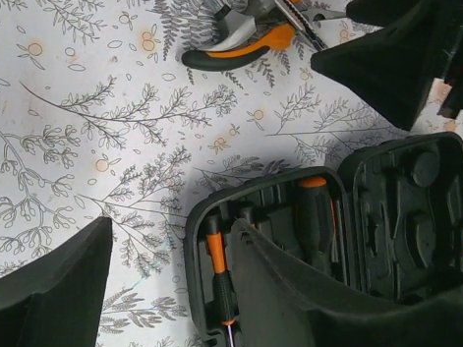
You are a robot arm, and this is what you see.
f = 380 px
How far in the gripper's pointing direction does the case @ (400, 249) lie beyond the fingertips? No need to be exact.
Around 11cm to go.
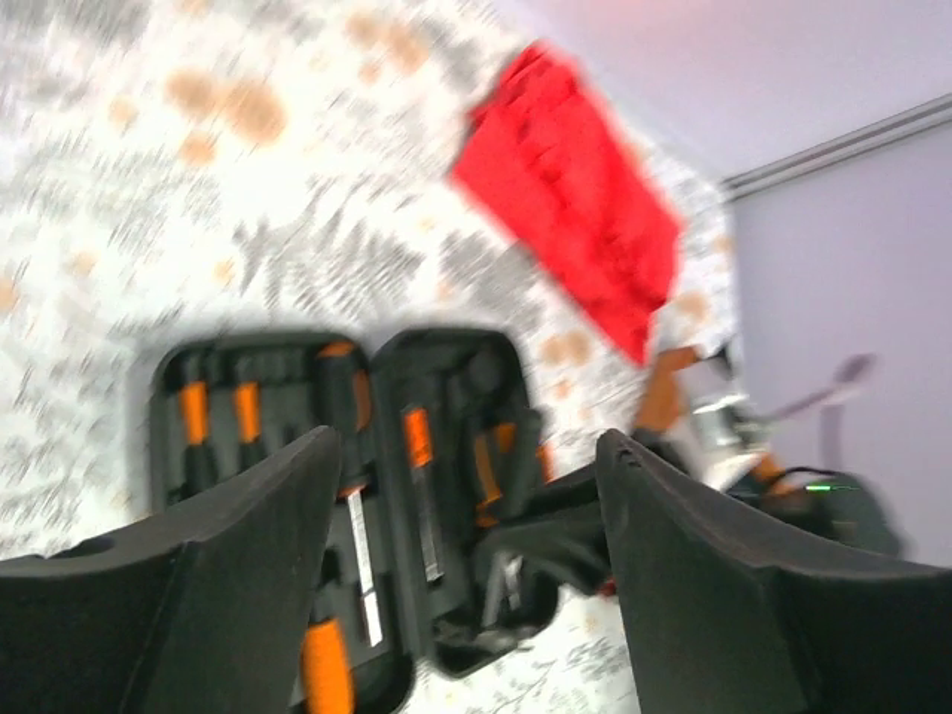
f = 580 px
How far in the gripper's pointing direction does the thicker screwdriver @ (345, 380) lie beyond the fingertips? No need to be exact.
Around 16cm to go.
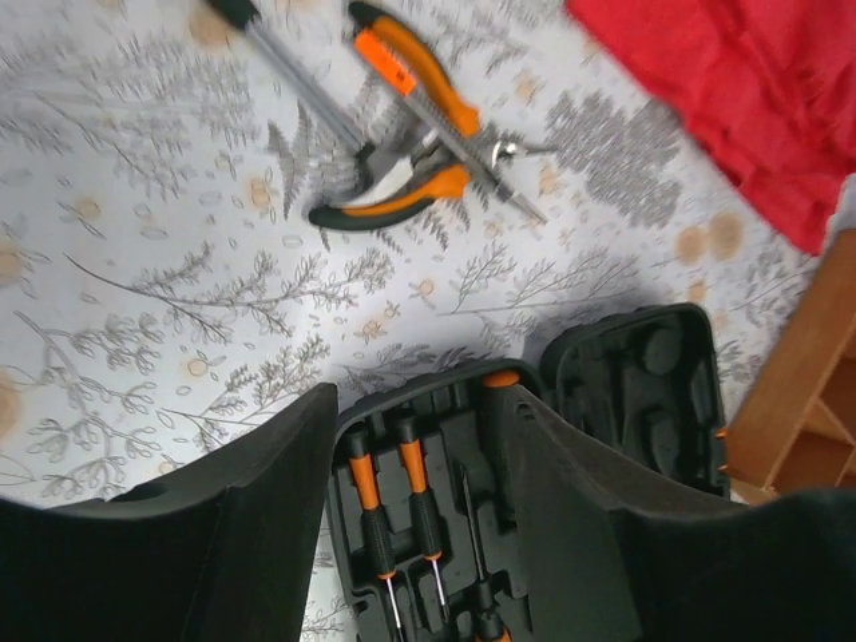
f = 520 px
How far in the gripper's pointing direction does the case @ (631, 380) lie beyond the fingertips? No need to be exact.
Around 12cm to go.
